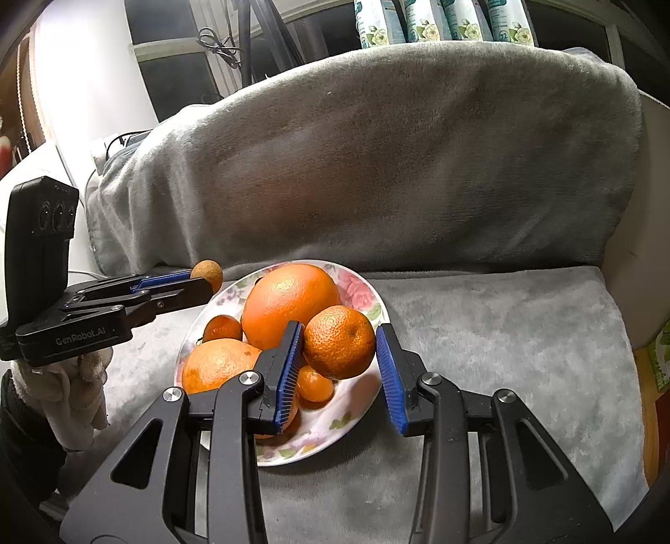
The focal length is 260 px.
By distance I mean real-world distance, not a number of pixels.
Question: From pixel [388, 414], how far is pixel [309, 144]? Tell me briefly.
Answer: approx 19.8 cm

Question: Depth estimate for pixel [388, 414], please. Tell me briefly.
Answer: Looks like 14.2 cm.

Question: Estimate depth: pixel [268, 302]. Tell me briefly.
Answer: About 16.1 cm from the camera.

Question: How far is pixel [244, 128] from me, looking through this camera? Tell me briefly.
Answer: Close to 18.1 cm.

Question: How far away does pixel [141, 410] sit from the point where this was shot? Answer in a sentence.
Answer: I'd say 17.6 cm.

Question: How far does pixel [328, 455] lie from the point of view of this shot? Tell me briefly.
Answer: Somewhere near 12.9 cm.

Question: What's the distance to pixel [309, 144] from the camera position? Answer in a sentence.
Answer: I'd say 18.0 cm.

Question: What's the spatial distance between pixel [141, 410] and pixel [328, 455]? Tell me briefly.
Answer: Just about 20.5 cm.

